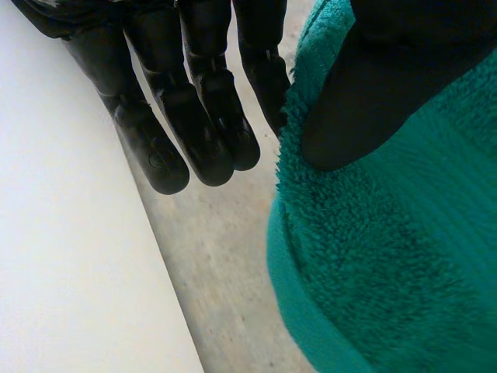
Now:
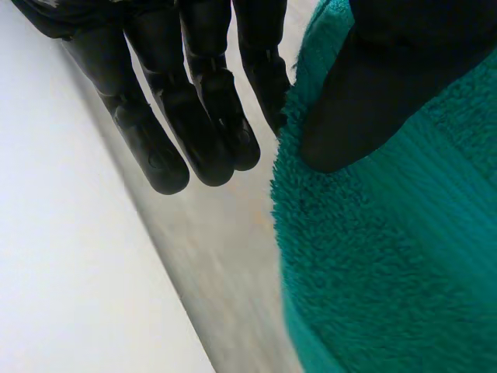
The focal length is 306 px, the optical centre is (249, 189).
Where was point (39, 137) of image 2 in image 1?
[82, 188]
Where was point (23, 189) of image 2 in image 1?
[63, 238]
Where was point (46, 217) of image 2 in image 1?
[80, 266]
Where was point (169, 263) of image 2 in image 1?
[191, 316]
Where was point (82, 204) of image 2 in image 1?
[113, 253]
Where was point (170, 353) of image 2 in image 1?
out of view
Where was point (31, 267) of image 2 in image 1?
[61, 316]
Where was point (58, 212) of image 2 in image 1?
[91, 261]
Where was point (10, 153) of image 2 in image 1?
[56, 203]
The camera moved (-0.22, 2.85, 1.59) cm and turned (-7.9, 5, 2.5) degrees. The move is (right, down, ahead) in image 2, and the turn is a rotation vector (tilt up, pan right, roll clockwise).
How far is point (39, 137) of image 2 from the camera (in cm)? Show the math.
Same point in image 1: (82, 188)
Lens distortion: small
Corrected for the turn = (82, 188) rotated by (7.9, -5, -2.5) degrees = (43, 153)
Disparity in y = 153 - 137 = 16 px
Pixels from centre = 153 - 189 = -36 px
Depth = (focal length * move down - pixels from centre * move ahead) / disparity = (306 * 2.85 - (-36) * 1.59) / 16 = (872.1 - (-57.24)) / 16 = 929.34 / 16 = 58.1 cm
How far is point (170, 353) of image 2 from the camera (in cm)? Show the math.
Same point in image 1: out of view, so can't triangulate
Depth by eye: about 51.1 cm
